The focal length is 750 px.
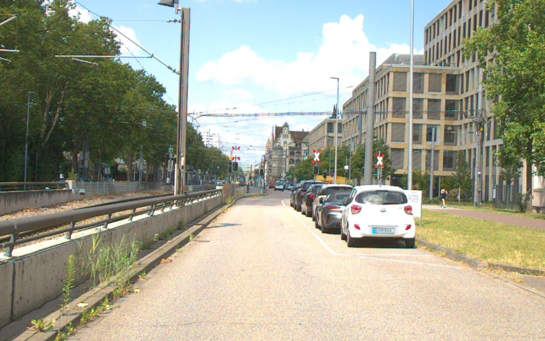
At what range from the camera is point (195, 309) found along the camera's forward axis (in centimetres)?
910

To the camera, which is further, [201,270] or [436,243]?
[436,243]

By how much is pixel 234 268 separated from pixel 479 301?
501 cm

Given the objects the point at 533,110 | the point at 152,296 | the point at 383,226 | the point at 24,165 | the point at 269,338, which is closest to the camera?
the point at 269,338

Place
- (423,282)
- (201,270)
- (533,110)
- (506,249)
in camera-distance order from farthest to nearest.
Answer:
1. (533,110)
2. (506,249)
3. (201,270)
4. (423,282)

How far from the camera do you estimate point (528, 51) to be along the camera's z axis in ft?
127

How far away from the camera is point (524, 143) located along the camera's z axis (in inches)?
1786

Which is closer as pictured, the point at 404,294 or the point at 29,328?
the point at 29,328

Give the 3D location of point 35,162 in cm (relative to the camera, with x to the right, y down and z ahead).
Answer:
(-2355, -71, 7416)

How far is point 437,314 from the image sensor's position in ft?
29.3

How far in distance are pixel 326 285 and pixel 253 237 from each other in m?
10.1

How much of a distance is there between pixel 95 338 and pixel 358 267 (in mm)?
7550

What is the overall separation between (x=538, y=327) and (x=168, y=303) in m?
4.51

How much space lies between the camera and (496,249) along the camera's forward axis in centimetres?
1678

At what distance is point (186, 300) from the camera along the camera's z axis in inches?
386

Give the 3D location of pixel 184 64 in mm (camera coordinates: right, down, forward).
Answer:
(-2851, -3282, 24243)

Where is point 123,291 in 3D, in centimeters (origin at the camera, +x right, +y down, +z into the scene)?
(-206, 159, 1035)

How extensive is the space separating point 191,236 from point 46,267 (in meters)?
11.9

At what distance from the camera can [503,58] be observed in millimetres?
45710

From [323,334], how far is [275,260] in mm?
7470

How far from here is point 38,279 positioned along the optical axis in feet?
26.6

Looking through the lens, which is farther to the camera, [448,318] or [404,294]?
[404,294]

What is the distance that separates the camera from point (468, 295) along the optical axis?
10825mm
